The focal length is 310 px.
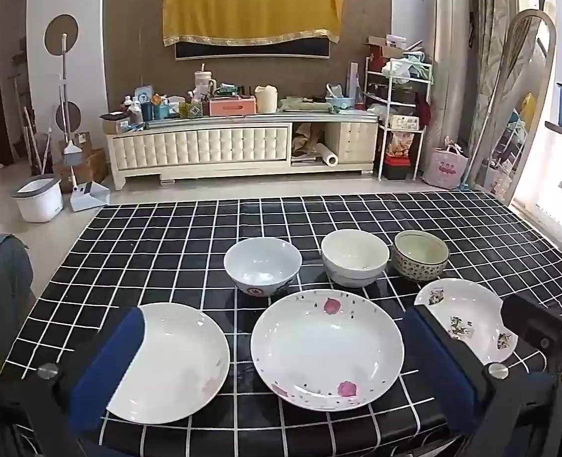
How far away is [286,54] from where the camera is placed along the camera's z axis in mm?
1799

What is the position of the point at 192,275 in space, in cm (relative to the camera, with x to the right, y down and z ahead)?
(-14.8, 8.0, 49.0)

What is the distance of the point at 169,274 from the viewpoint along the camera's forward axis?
1.608ft

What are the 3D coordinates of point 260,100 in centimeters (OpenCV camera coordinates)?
(-12.0, -75.5, 168.8)

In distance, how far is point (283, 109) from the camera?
69.56 inches

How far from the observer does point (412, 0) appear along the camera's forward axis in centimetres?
168.7

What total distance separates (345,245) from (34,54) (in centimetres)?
248.8

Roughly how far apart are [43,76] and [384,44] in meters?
2.522

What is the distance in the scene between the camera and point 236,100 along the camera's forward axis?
163.2cm

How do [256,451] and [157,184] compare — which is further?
[157,184]

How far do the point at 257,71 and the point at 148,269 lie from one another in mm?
1775

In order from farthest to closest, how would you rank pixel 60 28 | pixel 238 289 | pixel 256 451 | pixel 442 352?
pixel 60 28, pixel 238 289, pixel 256 451, pixel 442 352

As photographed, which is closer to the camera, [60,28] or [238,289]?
[238,289]

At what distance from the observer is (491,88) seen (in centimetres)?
162.6

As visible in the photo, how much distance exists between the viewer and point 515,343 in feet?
1.019

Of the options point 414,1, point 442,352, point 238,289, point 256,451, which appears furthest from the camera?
point 414,1

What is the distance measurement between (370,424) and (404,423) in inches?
1.64

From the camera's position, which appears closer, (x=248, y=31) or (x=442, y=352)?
(x=442, y=352)

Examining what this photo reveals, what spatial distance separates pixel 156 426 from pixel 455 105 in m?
2.314

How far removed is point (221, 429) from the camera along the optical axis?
10.66 inches

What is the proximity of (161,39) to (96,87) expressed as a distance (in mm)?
580

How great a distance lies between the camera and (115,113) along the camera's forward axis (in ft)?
5.103

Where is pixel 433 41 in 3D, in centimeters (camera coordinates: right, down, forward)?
(108.0, -128.8, 163.2)
